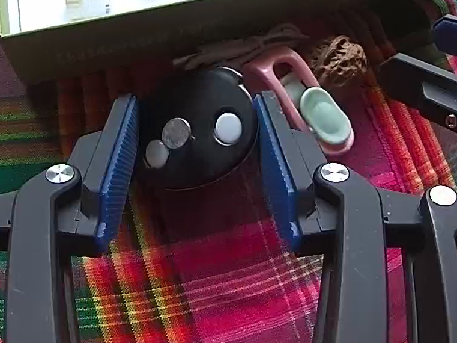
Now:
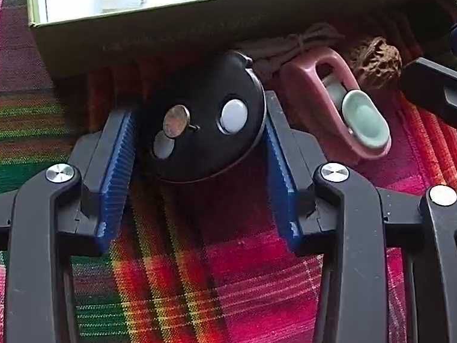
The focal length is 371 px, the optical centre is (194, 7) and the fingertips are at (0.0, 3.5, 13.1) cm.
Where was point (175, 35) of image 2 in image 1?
[141, 41]
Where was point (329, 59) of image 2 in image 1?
[287, 59]
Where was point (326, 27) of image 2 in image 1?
[289, 28]
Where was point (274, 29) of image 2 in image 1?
[237, 31]
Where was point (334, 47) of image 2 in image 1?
[295, 47]
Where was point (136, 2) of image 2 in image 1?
[101, 11]
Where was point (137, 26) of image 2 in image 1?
[103, 33]
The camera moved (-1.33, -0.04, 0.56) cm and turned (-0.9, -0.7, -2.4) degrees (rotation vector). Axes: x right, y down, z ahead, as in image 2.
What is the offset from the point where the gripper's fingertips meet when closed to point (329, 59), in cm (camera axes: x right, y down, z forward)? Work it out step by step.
Match in image 1: (287, 59)
Lens distortion: too large to triangulate
Depth by eye ≈ 12.6 cm
Right of the camera ≈ 4.8 cm
Down from the camera ≈ 1.9 cm
From the fingertips = (right, down, depth) - fingertips = (4.8, 1.9, 12.6) - (0.0, 3.5, 13.1) = (4.8, -1.6, -0.5) cm
Between the fingers? maybe
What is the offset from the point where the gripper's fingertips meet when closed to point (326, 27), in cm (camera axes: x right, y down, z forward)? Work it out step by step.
Match in image 1: (289, 28)
Lens distortion: too large to triangulate
Depth by eye ≈ 15.2 cm
Right of the camera ≈ 5.7 cm
Down from the camera ≈ 0.9 cm
From the fingertips = (right, down, depth) - fingertips = (5.7, 0.9, 15.2) - (0.0, 3.5, 13.1) = (5.7, -2.6, 2.1) cm
Between the fingers? no
